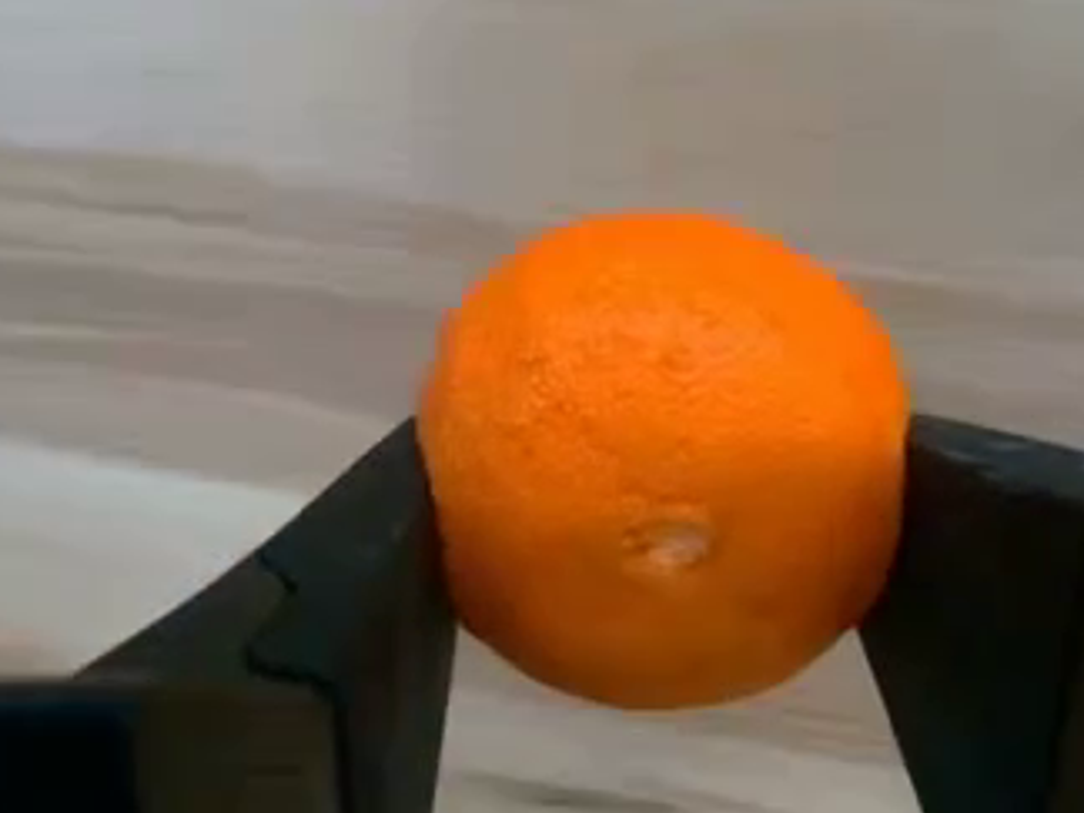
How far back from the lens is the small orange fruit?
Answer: ~8.3 centimetres
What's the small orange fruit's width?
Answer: ~3.8 centimetres
